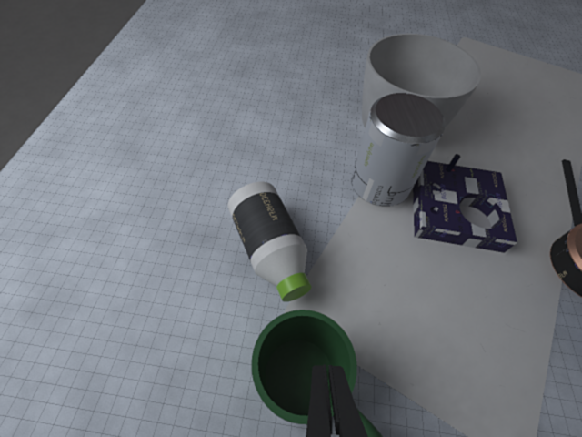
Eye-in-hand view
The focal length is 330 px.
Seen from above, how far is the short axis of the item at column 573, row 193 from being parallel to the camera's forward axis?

Approximately 72 degrees

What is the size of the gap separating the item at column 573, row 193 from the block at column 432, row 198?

Approximately 90 millimeters

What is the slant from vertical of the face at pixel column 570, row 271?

Approximately 0 degrees

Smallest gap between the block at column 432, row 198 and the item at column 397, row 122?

Approximately 5 millimeters

